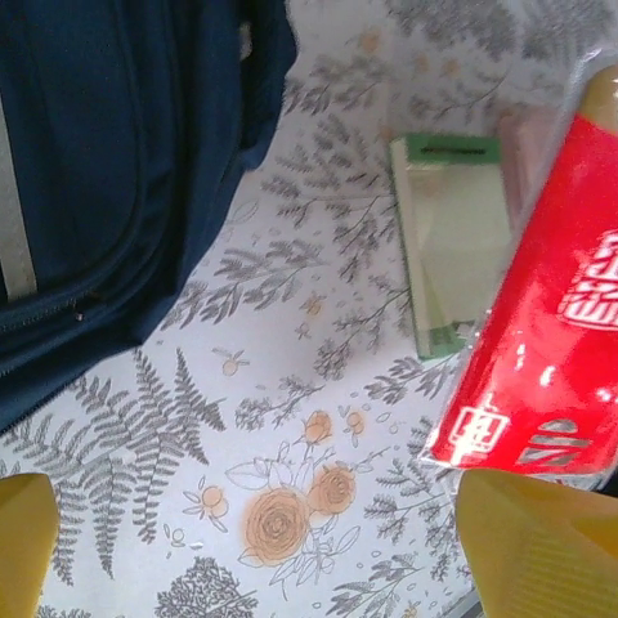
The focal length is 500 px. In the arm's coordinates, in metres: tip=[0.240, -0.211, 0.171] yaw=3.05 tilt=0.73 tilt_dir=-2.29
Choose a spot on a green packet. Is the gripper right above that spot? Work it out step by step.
Green packet: at (446, 174)
Going straight down, the gripper lands at: (98, 420)
Offset right in the picture ≈ 0.216 m
Offset up in the picture ≈ 0.148 m
Picture right, in the arm's axes = (cos(yaw), sin(yaw)) = (cos(3.05), sin(3.05)) = (-0.996, 0.091)
Picture up, in the arm's axes = (-sin(yaw), cos(yaw)) = (-0.091, -0.996)
Move = offset right × picture right + offset up × picture up = 0.216 × (-0.996, 0.091) + 0.148 × (-0.091, -0.996) = (-0.229, -0.128) m
New position = tip + move = (0.240, -0.211) + (-0.229, -0.128) = (0.011, -0.339) m
Length of the move = √((-0.229)² + (-0.128)²) = 0.262 m
Lined up (within 0.02 m)? 0.262 ≥ 0.02, so no
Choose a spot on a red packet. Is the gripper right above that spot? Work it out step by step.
Red packet: at (555, 398)
Going straight down, the gripper lands at: (98, 420)
Offset right in the picture ≈ 0.148 m
Offset up in the picture ≈ 0.010 m
Picture right, in the arm's axes = (cos(yaw), sin(yaw)) = (cos(3.05), sin(3.05)) = (-0.996, 0.091)
Picture up, in the arm's axes = (-sin(yaw), cos(yaw)) = (-0.091, -0.996)
Move = offset right × picture right + offset up × picture up = 0.148 × (-0.996, 0.091) + 0.010 × (-0.091, -0.996) = (-0.148, 0.004) m
New position = tip + move = (0.240, -0.211) + (-0.148, 0.004) = (0.092, -0.207) m
Length of the move = √((-0.148)² + 0.004²) = 0.148 m
Lined up (within 0.02 m)? 0.148 ≥ 0.02, so no
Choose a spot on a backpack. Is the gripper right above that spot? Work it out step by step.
Backpack: at (43, 157)
Going straight down, the gripper lands at: (98, 420)
Offset right in the picture ≈ -0.034 m
Offset up in the picture ≈ 0.092 m
Picture right, in the arm's axes = (cos(yaw), sin(yaw)) = (cos(3.05), sin(3.05)) = (-0.996, 0.091)
Picture up, in the arm's axes = (-sin(yaw), cos(yaw)) = (-0.091, -0.996)
Move = offset right × picture right + offset up × picture up = -0.034 × (-0.996, 0.091) + 0.092 × (-0.091, -0.996) = (0.025, -0.095) m
New position = tip + move = (0.240, -0.211) + (0.025, -0.095) = (0.265, -0.306) m
Length of the move = √(0.025² + (-0.095)²) = 0.098 m
Lined up (within 0.02 m)? 0.098 ≥ 0.02, so no
